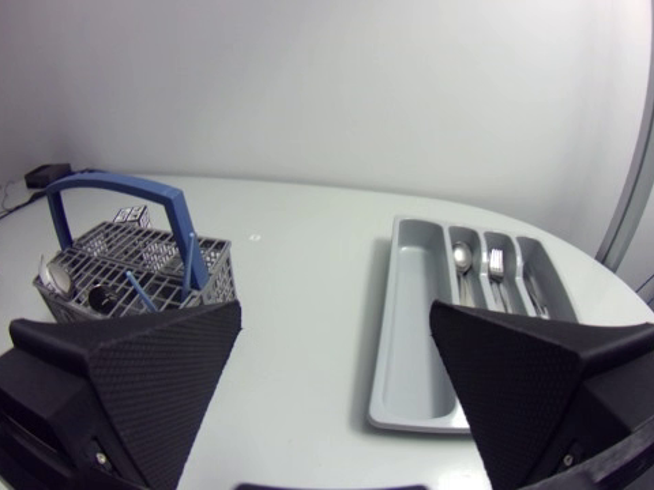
[INFO] depth of pixel (408, 208): 0.672 m
[INFO] the tray seen at (413, 327) distance from lens: 0.381 m
[INFO] distance pixel (547, 414) to the tray seen at (413, 327): 0.354 m
[INFO] pixel (410, 383) camera range: 0.308 m
[INFO] viewer distance to pixel (433, 264): 0.493 m
[INFO] Euclidean distance pixel (410, 383) to pixel (202, 233): 0.447 m
[INFO] pixel (202, 233) range from camera: 0.558 m
[INFO] distance from pixel (420, 110) to pixel (457, 146): 0.124 m
